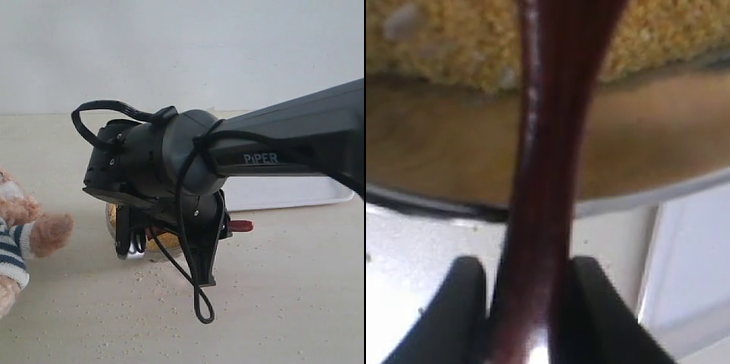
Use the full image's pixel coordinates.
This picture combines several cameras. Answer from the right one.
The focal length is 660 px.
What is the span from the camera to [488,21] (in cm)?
8.7

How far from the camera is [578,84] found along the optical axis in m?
0.09

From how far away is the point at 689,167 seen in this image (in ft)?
0.34

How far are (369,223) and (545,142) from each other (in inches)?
3.96

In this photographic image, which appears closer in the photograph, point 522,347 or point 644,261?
point 522,347

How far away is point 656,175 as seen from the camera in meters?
0.10

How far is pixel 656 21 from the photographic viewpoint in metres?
0.10

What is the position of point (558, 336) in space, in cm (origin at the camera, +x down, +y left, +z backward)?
(2.5, -0.2, -10.9)

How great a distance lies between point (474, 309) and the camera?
97mm

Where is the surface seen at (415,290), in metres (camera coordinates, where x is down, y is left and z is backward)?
(0.035, 0.043, -0.217)

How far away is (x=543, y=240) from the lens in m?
0.10

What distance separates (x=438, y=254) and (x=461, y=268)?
0.10m

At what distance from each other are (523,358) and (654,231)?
14.9 centimetres

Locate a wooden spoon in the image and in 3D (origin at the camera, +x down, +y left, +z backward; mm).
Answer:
(543, 146), at (-5, 1, -96)

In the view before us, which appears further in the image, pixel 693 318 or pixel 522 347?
pixel 693 318

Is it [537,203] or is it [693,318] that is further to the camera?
[693,318]

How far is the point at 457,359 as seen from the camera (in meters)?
0.08
